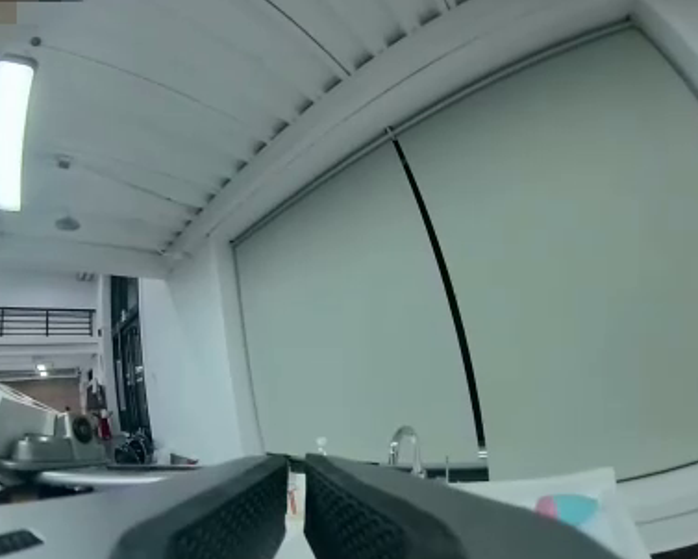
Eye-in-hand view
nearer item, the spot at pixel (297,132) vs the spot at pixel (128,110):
The spot at pixel (128,110)
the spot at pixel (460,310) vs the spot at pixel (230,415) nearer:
The spot at pixel (460,310)
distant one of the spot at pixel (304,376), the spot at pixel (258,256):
The spot at pixel (258,256)
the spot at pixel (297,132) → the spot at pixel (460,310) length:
1.61 meters
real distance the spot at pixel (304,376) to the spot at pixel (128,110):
2.27 meters
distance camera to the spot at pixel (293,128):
1.94 meters
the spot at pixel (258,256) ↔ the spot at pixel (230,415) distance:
1.49 meters
